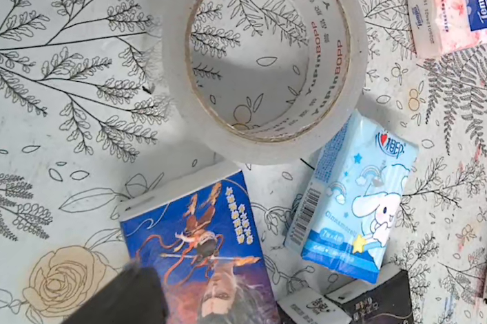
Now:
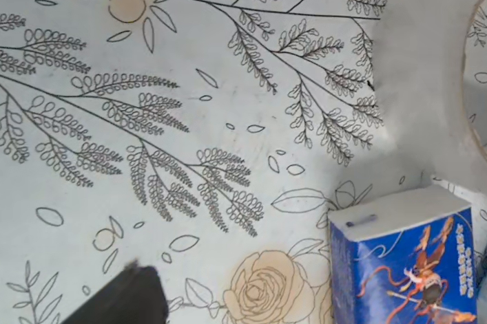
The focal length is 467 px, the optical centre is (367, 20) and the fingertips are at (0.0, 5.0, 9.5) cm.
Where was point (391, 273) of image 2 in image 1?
[162, 239]
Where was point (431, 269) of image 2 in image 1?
[203, 228]
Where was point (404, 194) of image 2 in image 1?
[195, 173]
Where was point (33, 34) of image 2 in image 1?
out of view
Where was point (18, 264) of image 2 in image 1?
out of view
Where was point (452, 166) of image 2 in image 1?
[217, 142]
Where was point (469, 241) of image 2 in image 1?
[243, 199]
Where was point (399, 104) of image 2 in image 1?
[175, 100]
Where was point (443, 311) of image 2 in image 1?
[223, 260]
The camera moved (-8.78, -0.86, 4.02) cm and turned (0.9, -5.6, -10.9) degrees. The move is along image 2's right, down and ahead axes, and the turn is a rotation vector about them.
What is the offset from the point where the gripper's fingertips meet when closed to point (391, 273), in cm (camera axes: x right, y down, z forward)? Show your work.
Match in image 1: (162, 239)
Lens distortion: small
Without the rotation = (162, 239) rotated by (-0.9, 5.6, 10.9) degrees = (176, 202)
Disparity in x = 176 − 391 = -215 px
Pixels from centre = 176 − 367 = -191 px
Depth = (focal length × move right − pixels from centre × move ahead) / disparity = (467 × (-8.78) − (-191) × 4.02) / (-215) = (-4100.26 − (-767.82)) / (-215) = -3332.44 / (-215) = 15.5 cm
Right of the camera ≈ 0.8 cm
Down from the camera ≈ 7.9 cm
Offset = (right, down, depth) − fingertips = (0.8, 7.9, 15.5) − (0.0, 5.0, 9.5) = (0.8, 2.9, 6.0) cm
If I closed now, would that point be between the fingertips? no
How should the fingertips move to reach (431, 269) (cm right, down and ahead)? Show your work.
Match in image 1: (203, 228)
Lens distortion: small
Without the rotation = (203, 228) rotated by (-0.9, 5.6, 10.9) degrees = (216, 200)
Disparity in x = 216 − 431 = -215 px
Pixels from centre = 216 − 367 = -151 px
Depth = (focal length × move right − pixels from centre × move ahead) / disparity = (467 × (-8.78) − (-151) × 4.02) / (-215) = (-4100.26 − (-607.02)) / (-215) = -3493.24 / (-215) = 16.2 cm
Right of the camera ≈ 2.2 cm
Down from the camera ≈ 8.1 cm
Offset = (right, down, depth) − fingertips = (2.2, 8.1, 16.2) − (0.0, 5.0, 9.5) = (2.2, 3.1, 6.7) cm
If I closed now, would that point be between the fingertips? no
